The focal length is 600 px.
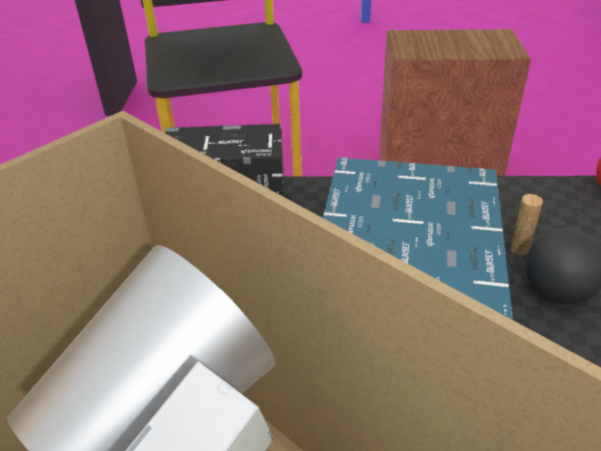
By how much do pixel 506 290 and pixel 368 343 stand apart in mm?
205

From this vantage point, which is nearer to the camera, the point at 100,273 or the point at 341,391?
the point at 341,391

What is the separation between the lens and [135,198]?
0.404 m

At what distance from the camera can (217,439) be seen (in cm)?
21.6

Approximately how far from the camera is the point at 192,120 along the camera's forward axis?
2.444 metres

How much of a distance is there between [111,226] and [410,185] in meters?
0.291

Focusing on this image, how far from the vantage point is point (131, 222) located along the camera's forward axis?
411 millimetres

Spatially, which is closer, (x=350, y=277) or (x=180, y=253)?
(x=350, y=277)

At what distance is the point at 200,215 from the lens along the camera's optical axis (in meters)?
0.360

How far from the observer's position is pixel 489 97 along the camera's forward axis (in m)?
1.812

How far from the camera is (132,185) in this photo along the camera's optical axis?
39.8 centimetres

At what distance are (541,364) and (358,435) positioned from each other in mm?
161

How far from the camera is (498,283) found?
1.538 ft

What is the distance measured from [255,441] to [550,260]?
1.122ft

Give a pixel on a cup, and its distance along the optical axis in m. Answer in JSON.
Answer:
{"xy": [136, 363], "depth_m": 0.254}

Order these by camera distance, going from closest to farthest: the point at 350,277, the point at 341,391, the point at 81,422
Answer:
the point at 81,422, the point at 350,277, the point at 341,391

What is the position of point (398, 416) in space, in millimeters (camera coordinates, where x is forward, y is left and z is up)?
(317, -52, -101)

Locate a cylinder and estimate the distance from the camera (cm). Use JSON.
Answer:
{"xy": [526, 224], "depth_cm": 56.1}

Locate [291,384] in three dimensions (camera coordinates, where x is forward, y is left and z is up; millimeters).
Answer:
(388, 6, -103)
